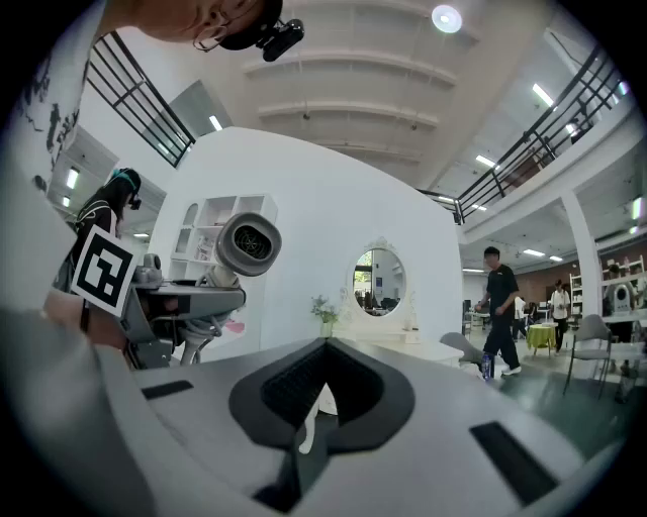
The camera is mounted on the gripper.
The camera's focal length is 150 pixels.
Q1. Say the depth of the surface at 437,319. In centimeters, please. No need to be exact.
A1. 112cm.

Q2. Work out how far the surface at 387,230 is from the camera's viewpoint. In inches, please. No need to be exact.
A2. 50in.

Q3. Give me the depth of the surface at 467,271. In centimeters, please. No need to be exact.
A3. 315cm.

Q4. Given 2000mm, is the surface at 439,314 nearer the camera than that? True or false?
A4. True.

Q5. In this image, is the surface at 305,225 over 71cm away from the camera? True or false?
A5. True.

